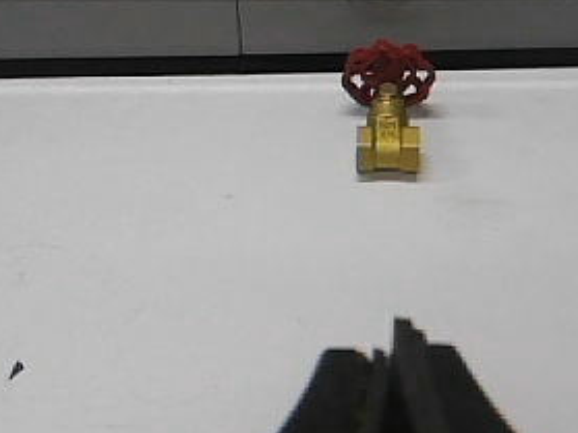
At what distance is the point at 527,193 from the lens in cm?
52.4

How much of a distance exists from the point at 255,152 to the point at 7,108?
15.3cm

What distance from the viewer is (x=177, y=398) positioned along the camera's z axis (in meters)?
0.43

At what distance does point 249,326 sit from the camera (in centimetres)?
46.4

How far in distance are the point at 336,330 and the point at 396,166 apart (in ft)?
0.37

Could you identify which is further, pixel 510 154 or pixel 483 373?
pixel 510 154

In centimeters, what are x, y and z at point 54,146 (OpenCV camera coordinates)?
(-12.9, -3.9, 57.7)

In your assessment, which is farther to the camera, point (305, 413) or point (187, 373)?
point (187, 373)

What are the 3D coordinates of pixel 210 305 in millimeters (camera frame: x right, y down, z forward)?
(-36, 41, 475)

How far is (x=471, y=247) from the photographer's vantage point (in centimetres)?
49.6

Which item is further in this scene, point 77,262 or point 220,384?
point 77,262

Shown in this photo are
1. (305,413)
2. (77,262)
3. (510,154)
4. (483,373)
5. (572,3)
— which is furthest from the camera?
(572,3)

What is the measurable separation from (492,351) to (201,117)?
23.4 centimetres

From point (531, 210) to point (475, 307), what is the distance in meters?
0.08

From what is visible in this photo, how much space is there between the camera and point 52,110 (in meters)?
0.60

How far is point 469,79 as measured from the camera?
1.995 feet

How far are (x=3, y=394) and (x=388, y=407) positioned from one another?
0.35 metres

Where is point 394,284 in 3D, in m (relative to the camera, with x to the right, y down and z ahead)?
(0.050, 0.032, 0.479)

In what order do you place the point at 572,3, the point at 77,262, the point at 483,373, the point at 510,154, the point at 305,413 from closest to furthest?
1. the point at 305,413
2. the point at 483,373
3. the point at 77,262
4. the point at 510,154
5. the point at 572,3

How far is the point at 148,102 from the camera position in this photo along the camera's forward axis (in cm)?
60.5

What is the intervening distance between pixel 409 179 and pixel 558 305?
0.12 metres

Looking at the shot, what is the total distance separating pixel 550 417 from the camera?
41.4 cm

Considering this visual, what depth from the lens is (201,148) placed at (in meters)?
0.57
